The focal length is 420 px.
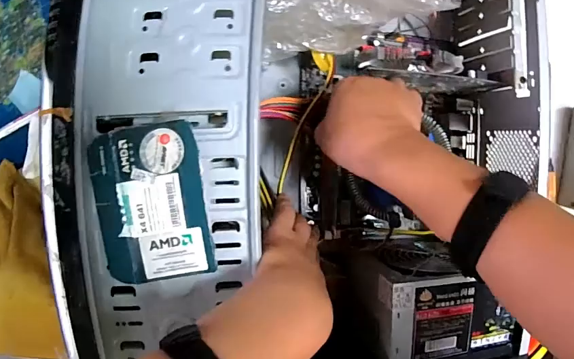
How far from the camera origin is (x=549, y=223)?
19.7 centimetres

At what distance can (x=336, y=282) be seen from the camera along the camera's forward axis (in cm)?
37.9

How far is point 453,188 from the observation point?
0.733ft

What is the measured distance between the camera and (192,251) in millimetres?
281

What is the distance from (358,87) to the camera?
310mm

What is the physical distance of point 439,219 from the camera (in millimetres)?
230

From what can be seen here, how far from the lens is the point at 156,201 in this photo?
27.6 cm

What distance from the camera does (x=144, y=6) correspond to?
26.4 cm

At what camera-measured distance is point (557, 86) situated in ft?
1.636
